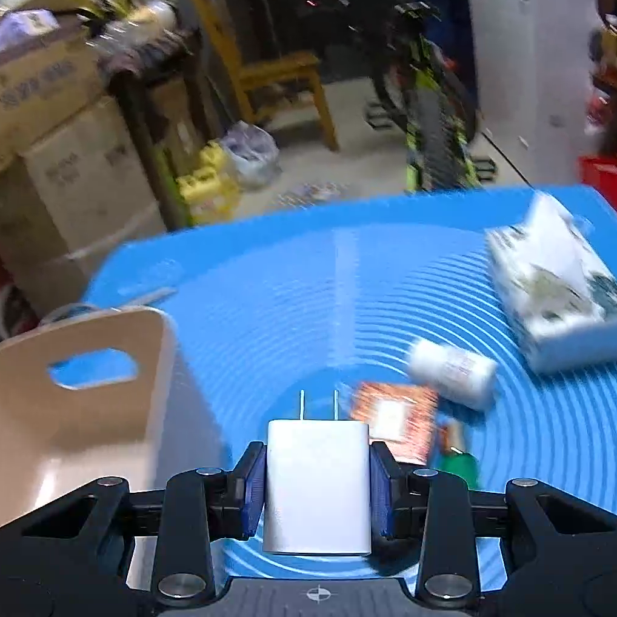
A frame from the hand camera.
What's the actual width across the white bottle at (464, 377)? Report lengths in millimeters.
About 35 millimeters, judging by the image.
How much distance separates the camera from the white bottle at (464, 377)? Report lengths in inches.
I'd estimate 11 inches.
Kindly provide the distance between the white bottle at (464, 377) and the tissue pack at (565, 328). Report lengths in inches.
approx 3 inches
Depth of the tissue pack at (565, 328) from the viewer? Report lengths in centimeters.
Maybe 28 centimeters.
